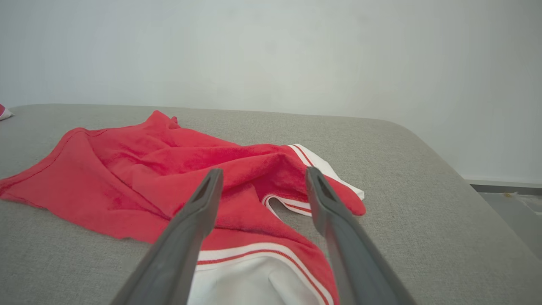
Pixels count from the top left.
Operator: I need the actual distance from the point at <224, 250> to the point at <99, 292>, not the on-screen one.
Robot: 119 mm
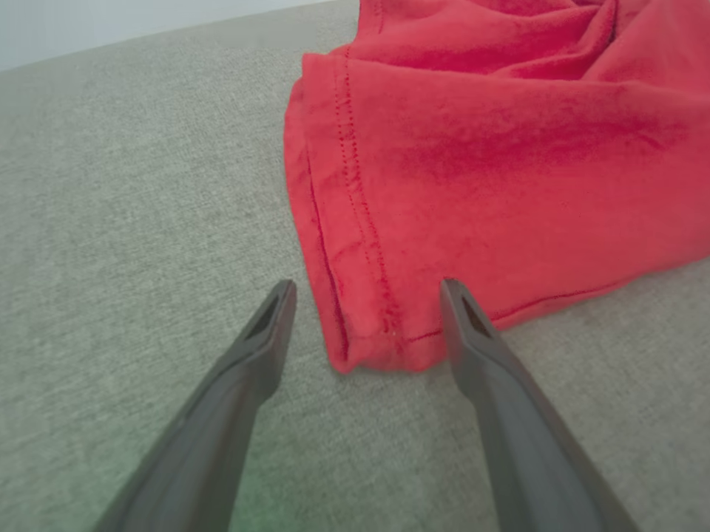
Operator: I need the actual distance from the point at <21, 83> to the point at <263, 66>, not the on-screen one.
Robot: 136 mm
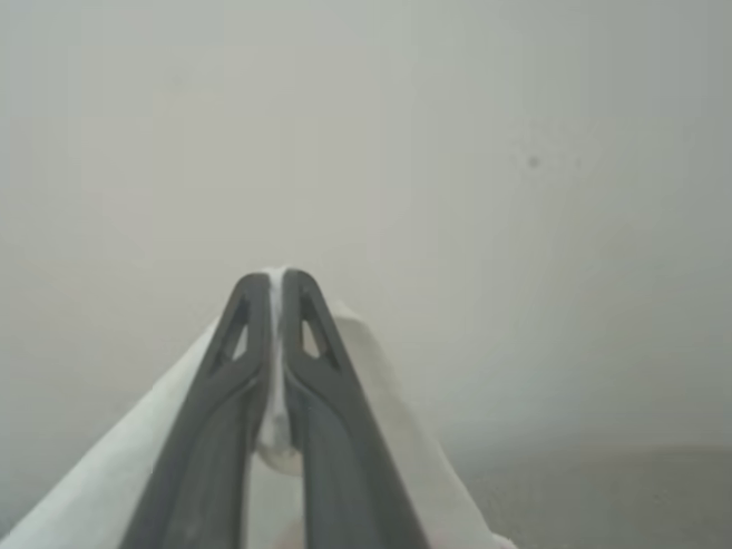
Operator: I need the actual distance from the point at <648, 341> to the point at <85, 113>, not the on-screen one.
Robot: 516 mm
